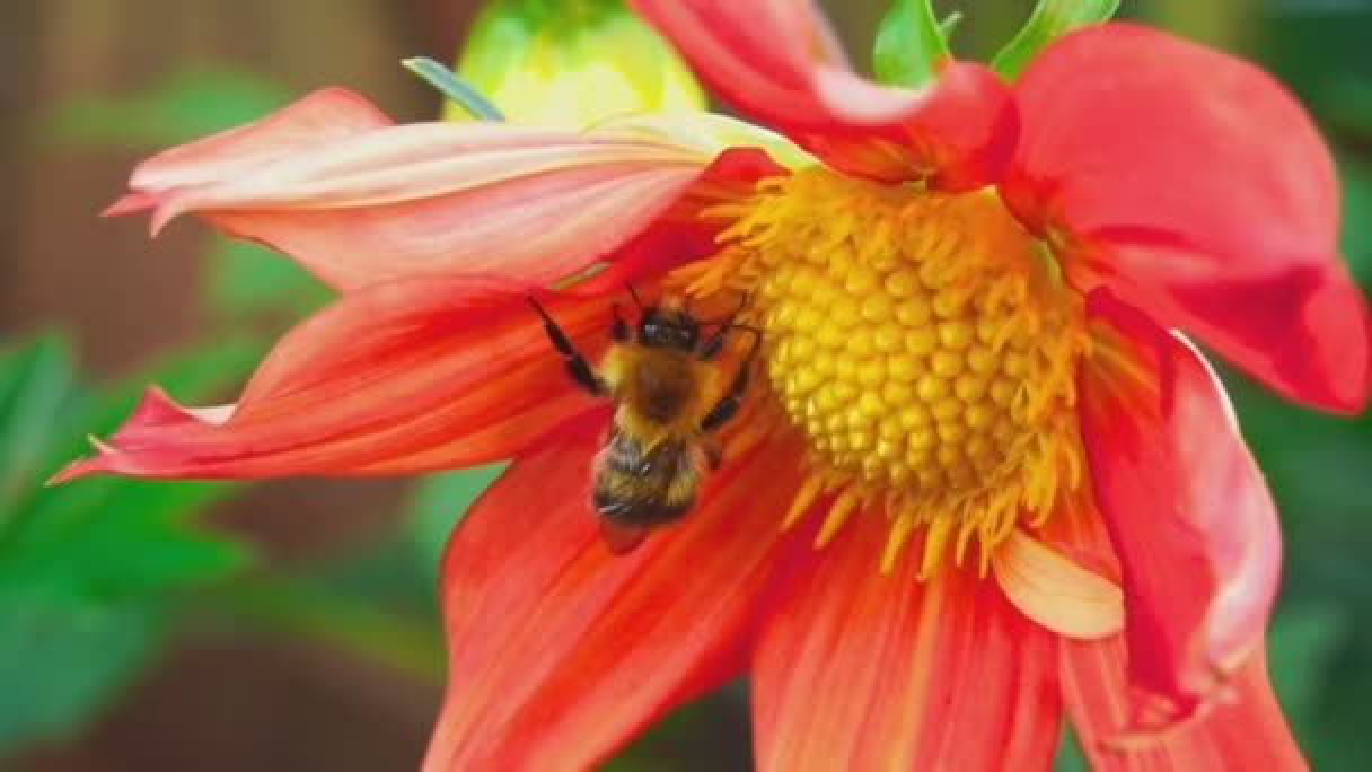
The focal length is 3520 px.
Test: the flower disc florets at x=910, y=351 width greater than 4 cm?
no
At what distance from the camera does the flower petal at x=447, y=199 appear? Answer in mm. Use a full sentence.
Measured from the camera, the flower petal at x=447, y=199 is 176 mm away.
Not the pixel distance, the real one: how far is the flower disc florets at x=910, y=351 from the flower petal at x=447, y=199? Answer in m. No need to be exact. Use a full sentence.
The straight-line distance between the flower disc florets at x=910, y=351 and the flower petal at x=447, y=199 is 0.03 m.
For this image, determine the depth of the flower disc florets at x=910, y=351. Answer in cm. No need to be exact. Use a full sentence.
Seen from the camera, the flower disc florets at x=910, y=351 lies at a depth of 19 cm.
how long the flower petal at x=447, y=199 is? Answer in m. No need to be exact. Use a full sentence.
The real-world length of the flower petal at x=447, y=199 comes to approximately 0.03 m.
